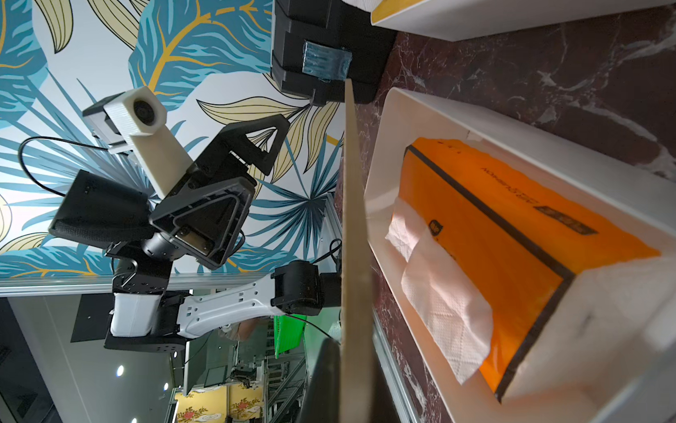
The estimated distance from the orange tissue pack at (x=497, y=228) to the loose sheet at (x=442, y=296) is 5.3 cm.
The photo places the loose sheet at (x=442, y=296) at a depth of 16.8 cm.
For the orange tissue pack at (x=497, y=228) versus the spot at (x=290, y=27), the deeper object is the spot at (x=290, y=27).
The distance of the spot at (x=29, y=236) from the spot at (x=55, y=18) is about 47.7 cm.
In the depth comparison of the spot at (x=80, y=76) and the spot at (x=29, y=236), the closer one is the spot at (x=80, y=76).
